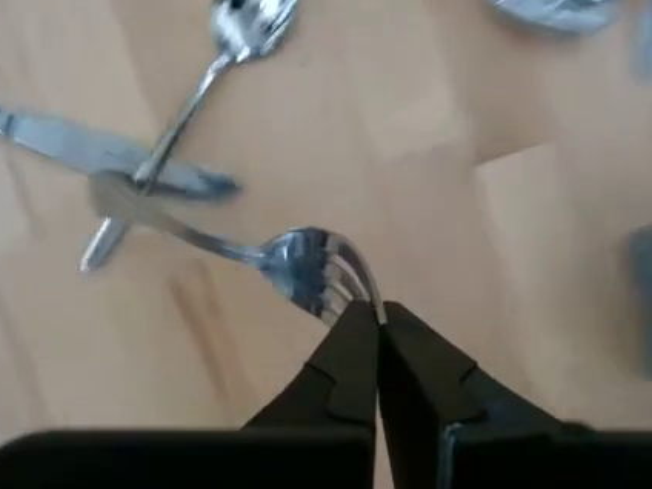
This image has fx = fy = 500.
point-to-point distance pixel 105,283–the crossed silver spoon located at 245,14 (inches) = 5.6
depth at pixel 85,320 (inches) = 9.5
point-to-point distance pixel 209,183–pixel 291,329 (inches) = 3.2
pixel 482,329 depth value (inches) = 10.0
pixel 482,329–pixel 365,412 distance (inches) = 8.2
